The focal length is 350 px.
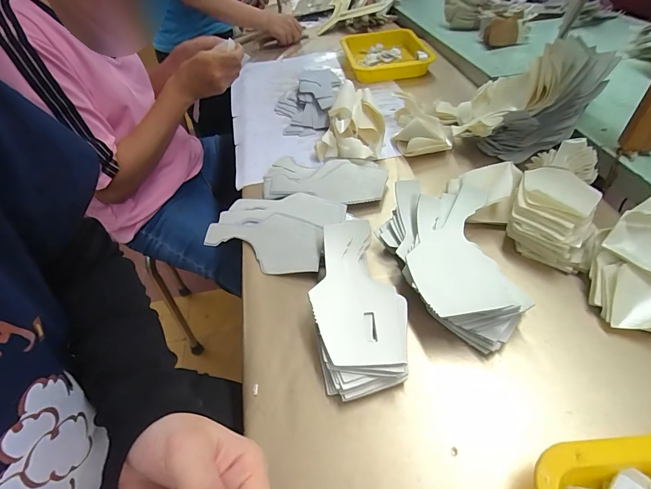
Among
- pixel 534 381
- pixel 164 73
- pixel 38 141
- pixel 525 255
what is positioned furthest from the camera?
pixel 164 73

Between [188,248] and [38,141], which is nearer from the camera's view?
[38,141]

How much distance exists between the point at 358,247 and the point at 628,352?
294 millimetres

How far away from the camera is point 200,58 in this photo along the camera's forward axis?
0.645 metres

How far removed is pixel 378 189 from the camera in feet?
1.733

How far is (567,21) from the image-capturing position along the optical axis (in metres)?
0.555

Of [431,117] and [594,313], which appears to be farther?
[431,117]

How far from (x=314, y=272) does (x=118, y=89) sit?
0.534 meters

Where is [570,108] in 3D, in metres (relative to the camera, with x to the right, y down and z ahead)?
(0.377, -0.210, 0.540)

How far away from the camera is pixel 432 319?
394 mm

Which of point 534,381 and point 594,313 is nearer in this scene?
point 534,381

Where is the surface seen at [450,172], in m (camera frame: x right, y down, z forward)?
(0.205, -0.118, 0.574)

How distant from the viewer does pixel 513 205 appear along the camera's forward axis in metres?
0.453

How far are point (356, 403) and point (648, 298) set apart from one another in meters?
0.317

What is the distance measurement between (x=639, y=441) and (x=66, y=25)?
2.859 ft

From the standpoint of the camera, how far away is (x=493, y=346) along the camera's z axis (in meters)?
0.355

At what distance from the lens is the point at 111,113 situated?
63.8 centimetres

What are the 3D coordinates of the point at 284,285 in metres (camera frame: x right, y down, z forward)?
(-0.053, 0.053, 0.454)

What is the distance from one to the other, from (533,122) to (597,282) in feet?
0.855

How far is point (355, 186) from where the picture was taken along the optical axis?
540 millimetres

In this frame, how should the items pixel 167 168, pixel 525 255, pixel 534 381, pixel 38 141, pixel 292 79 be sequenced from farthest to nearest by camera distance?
pixel 292 79 → pixel 167 168 → pixel 525 255 → pixel 534 381 → pixel 38 141

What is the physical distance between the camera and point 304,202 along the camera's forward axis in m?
0.539

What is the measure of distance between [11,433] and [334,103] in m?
0.635
